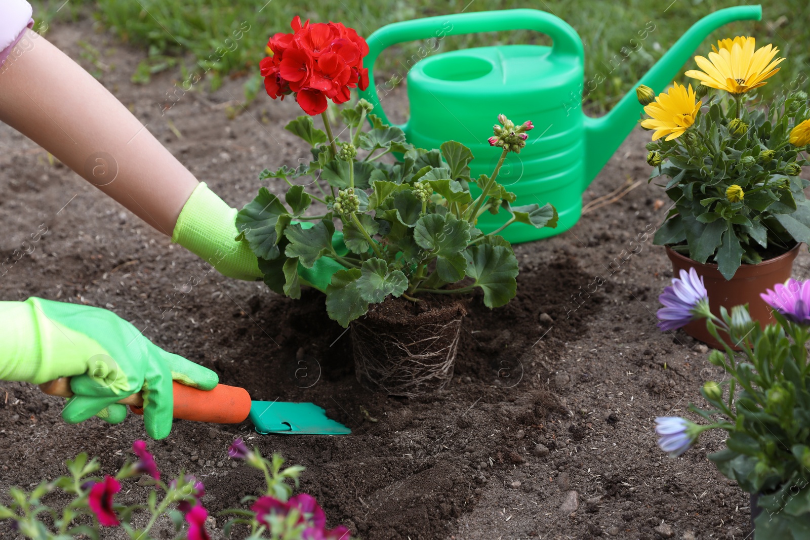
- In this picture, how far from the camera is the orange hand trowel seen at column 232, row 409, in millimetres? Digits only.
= 952
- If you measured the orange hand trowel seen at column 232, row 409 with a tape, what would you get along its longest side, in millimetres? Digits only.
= 278
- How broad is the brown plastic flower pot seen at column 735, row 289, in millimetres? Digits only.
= 113
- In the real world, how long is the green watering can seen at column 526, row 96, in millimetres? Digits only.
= 430
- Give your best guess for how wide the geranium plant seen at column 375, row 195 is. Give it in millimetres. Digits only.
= 247
